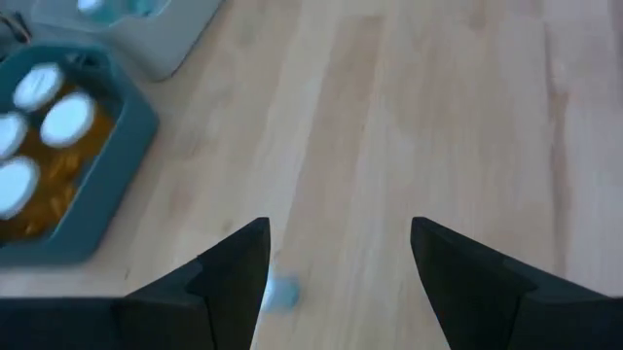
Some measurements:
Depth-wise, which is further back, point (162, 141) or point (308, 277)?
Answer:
Point (162, 141).
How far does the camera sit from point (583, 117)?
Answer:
23.4 cm.
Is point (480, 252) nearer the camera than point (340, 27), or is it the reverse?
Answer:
Point (480, 252).
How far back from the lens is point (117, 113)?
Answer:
33.2 cm.
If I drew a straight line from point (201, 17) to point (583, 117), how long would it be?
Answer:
38.5 cm.
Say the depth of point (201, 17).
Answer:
36.4 cm.
